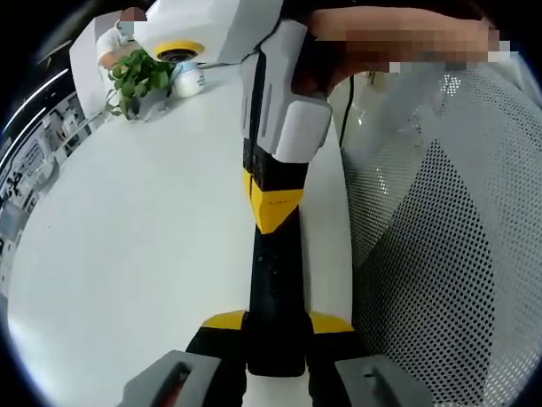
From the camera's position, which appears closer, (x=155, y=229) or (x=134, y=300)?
(x=134, y=300)

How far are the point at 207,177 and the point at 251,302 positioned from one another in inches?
6.23

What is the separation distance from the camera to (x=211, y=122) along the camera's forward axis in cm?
33.4

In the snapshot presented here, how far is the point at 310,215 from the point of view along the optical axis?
0.570 feet

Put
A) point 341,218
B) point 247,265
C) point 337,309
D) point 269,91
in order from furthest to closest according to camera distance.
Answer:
point 341,218 > point 247,265 > point 337,309 > point 269,91

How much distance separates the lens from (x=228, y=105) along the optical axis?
402mm

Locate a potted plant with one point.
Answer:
(137,78)

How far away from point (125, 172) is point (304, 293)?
0.34m

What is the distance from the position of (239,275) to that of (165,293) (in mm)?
70

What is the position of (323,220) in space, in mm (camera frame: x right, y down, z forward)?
(49, 15, 169)

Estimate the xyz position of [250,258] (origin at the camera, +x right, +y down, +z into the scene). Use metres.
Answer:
(-0.017, 0.045, 0.148)

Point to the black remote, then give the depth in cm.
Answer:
(275, 284), 11.8 cm

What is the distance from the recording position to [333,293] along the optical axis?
0.12 meters

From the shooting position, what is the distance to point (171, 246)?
158 mm

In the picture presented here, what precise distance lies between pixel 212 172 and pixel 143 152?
0.20 metres

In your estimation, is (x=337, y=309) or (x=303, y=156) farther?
(x=337, y=309)

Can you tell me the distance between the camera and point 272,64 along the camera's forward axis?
0.07 m

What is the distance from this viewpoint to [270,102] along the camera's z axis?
7.9cm

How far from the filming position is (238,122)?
0.32 m
